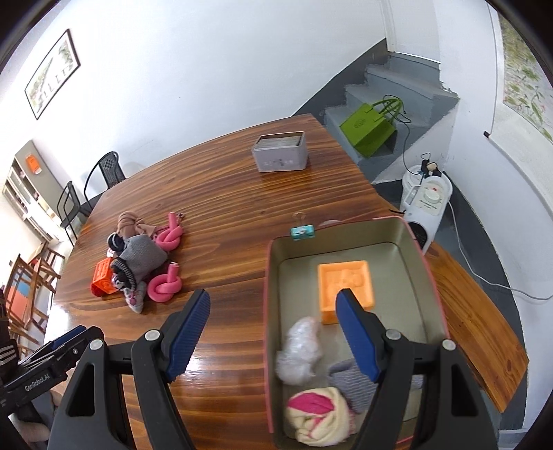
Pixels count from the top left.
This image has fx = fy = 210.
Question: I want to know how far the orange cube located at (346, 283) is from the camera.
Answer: 20.2 centimeters

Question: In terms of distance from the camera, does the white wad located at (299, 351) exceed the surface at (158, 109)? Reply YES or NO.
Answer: NO

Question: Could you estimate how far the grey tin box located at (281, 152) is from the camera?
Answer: 41.3 centimeters

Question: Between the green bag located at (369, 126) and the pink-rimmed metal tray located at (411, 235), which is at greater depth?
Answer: The green bag

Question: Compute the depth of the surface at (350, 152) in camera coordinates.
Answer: 113.0 centimeters

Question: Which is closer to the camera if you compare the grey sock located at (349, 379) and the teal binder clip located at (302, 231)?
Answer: The grey sock

